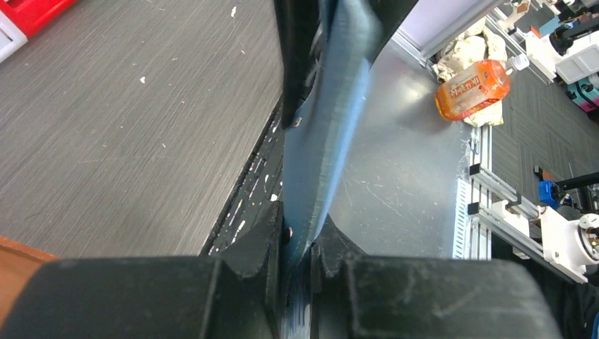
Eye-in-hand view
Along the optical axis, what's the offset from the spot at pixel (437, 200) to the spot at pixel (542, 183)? 86.4 in
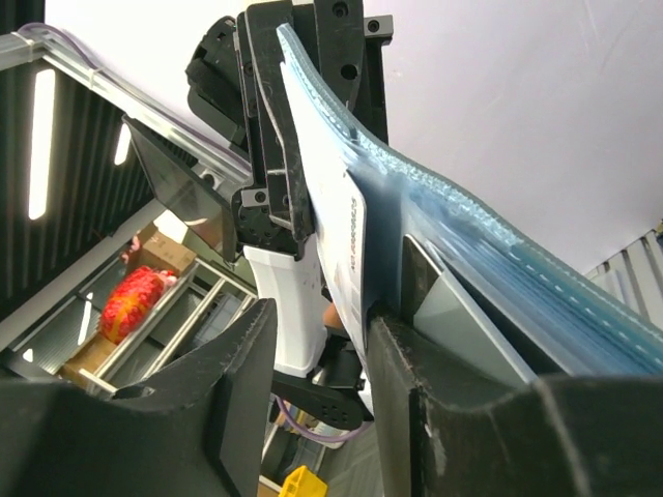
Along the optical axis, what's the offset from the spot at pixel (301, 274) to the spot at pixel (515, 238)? -11.8 in
